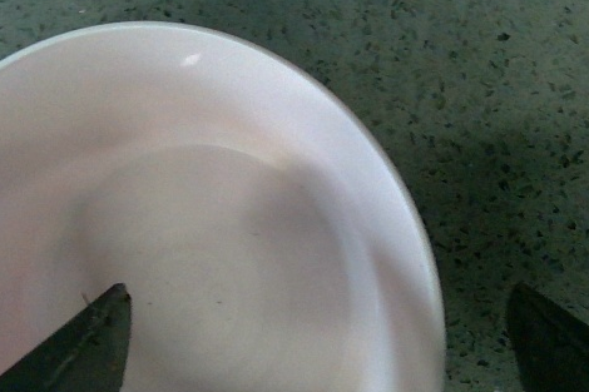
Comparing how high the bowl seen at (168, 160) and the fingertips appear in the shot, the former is higher.
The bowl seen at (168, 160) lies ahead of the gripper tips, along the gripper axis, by 2 in.
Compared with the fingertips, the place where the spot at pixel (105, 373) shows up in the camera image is lower.
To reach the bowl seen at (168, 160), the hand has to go left.
